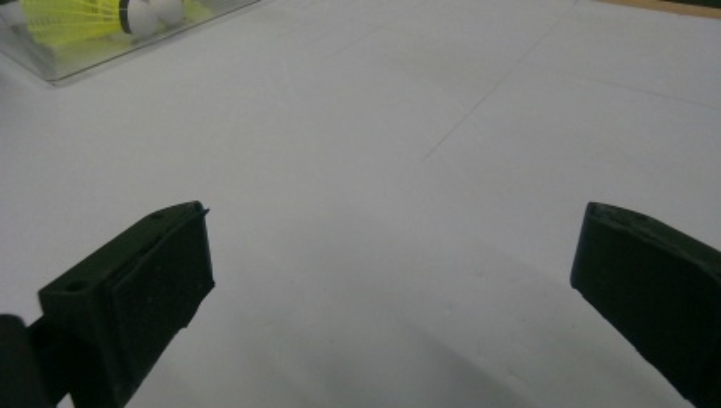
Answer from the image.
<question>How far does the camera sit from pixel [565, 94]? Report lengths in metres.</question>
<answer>0.229 metres.</answer>
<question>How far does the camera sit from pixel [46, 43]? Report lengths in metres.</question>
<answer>0.268 metres.</answer>
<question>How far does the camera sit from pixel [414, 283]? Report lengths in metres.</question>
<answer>0.141 metres.</answer>
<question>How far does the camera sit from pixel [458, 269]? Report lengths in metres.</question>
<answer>0.144 metres.</answer>
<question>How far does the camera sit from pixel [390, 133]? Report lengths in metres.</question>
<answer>0.206 metres.</answer>
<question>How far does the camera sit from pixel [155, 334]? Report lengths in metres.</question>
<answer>0.067 metres.</answer>
